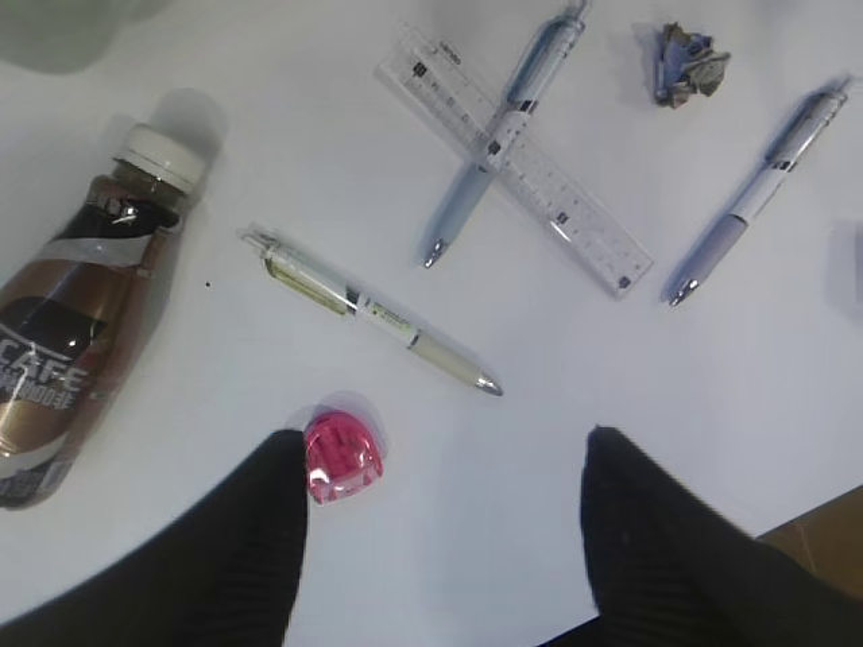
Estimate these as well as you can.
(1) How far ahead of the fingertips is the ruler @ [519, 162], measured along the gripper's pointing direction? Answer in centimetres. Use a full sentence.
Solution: Counting only the direction the gripper points, the ruler @ [519, 162] is ahead of the jaw tips by 22.6 cm.
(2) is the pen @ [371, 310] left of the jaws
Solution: Yes
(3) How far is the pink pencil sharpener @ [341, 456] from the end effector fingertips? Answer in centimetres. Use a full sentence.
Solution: The separation between the fingertips and the pink pencil sharpener @ [341, 456] measures 21.1 cm.
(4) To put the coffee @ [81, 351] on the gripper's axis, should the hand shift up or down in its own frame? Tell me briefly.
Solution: The gripper should go down.
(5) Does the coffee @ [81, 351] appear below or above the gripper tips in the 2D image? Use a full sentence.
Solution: The coffee @ [81, 351] appears above the gripper tips in the 2D image.
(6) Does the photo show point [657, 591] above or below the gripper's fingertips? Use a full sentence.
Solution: In the photo, point [657, 591] is below the gripper's fingertips.
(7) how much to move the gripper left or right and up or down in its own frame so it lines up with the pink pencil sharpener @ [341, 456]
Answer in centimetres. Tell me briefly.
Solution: Move 4.7 cm to the left and 11.3 cm down.
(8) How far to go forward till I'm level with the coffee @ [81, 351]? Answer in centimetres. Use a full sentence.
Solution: Along the tool axis, the coffee @ [81, 351] sits beyond the tool tip by 13.9 cm.
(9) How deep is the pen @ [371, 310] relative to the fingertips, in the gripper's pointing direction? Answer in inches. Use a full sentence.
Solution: For the fingertips to be even with the pen @ [371, 310], the arm must advance 7.8 in.
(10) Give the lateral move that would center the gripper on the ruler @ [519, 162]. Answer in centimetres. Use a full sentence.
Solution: The left-right offset of the ruler @ [519, 162] with respect to the end effector is 3.9 cm to the right.
